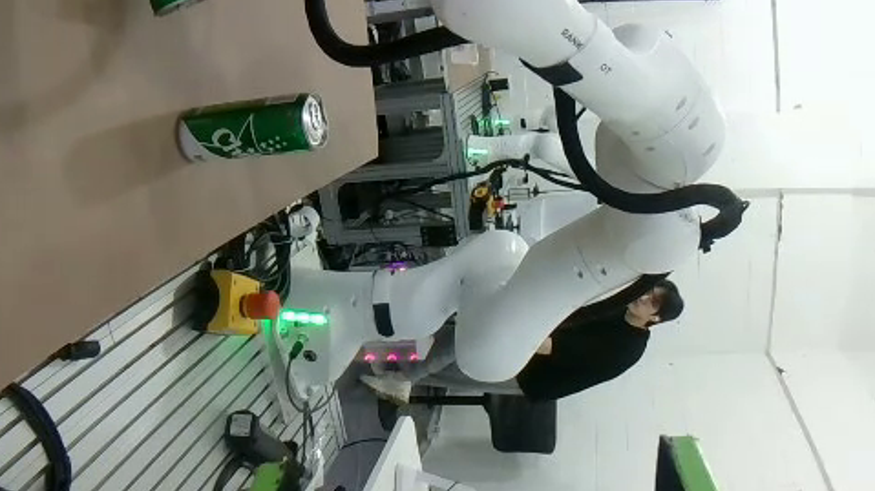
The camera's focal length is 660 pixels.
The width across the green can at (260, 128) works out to 5 centimeters.
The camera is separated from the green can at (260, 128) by 55 centimeters.
